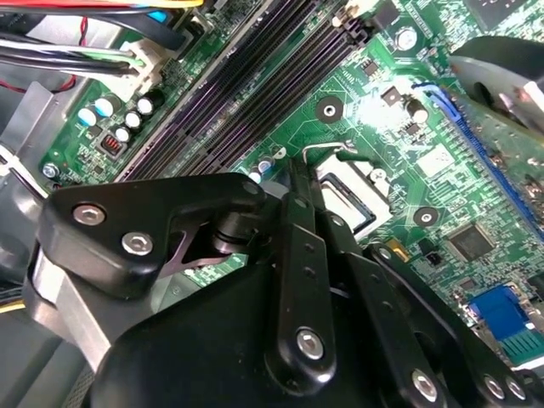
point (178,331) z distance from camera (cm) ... 6.1
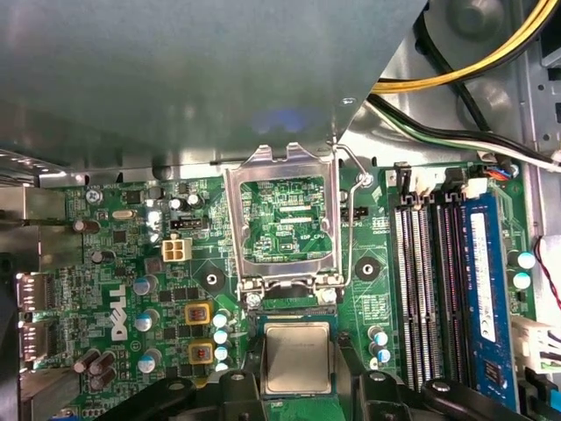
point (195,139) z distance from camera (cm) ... 13.5
